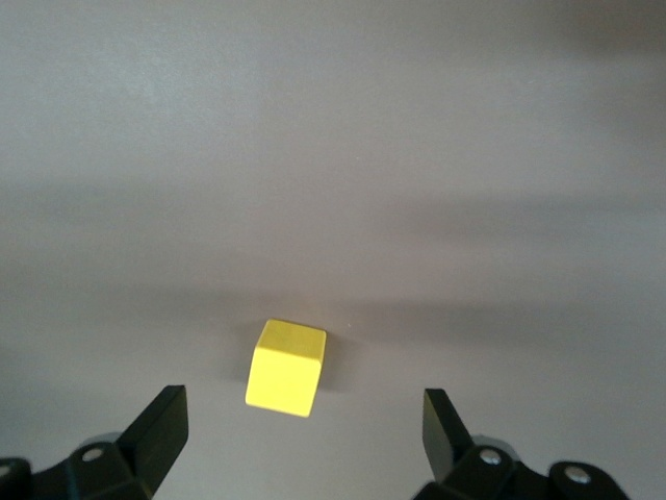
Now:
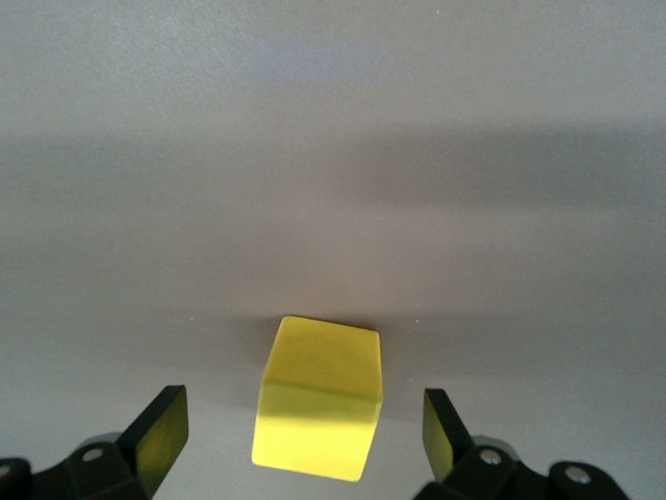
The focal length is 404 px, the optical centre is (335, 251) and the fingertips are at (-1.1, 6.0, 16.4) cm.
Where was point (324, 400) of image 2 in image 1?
[292, 359]
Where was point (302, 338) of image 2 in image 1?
[279, 330]
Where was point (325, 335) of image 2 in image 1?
[294, 330]
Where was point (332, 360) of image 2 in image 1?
[296, 342]
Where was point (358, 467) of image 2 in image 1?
[308, 405]
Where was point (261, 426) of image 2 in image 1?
[253, 377]
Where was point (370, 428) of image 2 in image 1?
[315, 378]
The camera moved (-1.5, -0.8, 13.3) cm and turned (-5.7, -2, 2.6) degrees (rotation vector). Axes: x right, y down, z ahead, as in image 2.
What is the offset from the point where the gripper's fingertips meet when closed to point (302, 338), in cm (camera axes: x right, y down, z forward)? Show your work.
In image 1: (279, 330)
Lens distortion: small
Corrected for the turn = (279, 330) rotated by (5.7, 2, -2.6) degrees = (297, 291)
Parallax in y = 291 - 338 = -47 px
Pixels from centre = 291 - 251 = 40 px
Depth = (focal length * move down - pixels from centre * move ahead) / parallax = (404 * (-0.8) - 40 * 13.3) / (-47) = (-323.2 - 532) / (-47) = -855.2 / (-47) = 18.2 cm
Right of the camera = (x - centre x) * depth / focal length = (302 - 335) * 18.2 / 404 = -1.5 cm
Down from the camera = (y - centre y) * depth / focal length = (338 - 251) * 18.2 / 404 = 3.9 cm
Offset = (right, down, depth) - fingertips = (-1.5, 3.9, 18.2) - (-1.1, 6.0, 16.4) = (-0.4, -2.1, 1.8) cm
Between the fingers? no
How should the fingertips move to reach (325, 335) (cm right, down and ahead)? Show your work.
In image 1: (294, 330)
Lens distortion: small
Corrected for the turn = (294, 330) rotated by (5.7, 2, -2.6) degrees = (311, 290)
Parallax in y = 290 - 335 = -45 px
Pixels from centre = 290 - 251 = 39 px
Depth = (focal length * move down - pixels from centre * move ahead) / parallax = (404 * (-0.8) - 39 * 13.3) / (-45) = (-323.2 - 518.7) / (-45) = -841.9 / (-45) = 18.7 cm
Right of the camera = (x - centre x) * depth / focal length = (325 - 335) * 18.7 / 404 = -0.5 cm
Down from the camera = (y - centre y) * depth / focal length = (335 - 251) * 18.7 / 404 = 3.9 cm
Offset = (right, down, depth) - fingertips = (-0.5, 3.9, 18.7) - (-1.1, 6.0, 16.4) = (0.6, -2.1, 2.3) cm
Between the fingers? no
